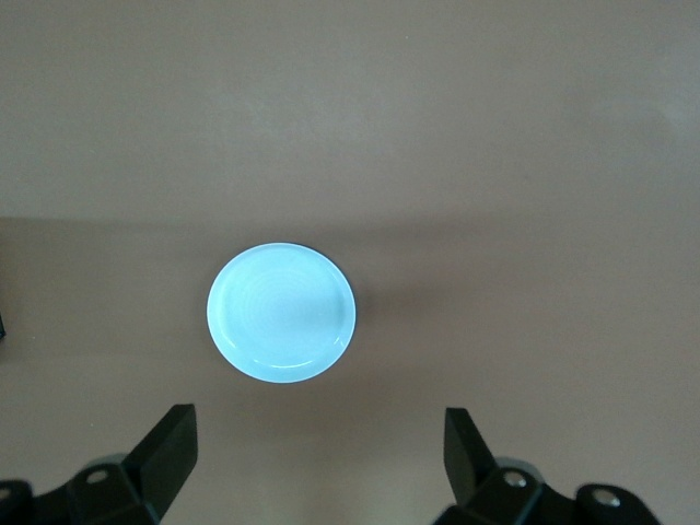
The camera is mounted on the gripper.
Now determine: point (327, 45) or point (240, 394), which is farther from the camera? point (240, 394)
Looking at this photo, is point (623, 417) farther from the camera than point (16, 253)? yep
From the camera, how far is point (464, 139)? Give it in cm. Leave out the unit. 51.4
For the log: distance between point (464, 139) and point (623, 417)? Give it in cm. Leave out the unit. 46.7
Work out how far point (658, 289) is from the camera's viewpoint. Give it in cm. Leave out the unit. 57.1
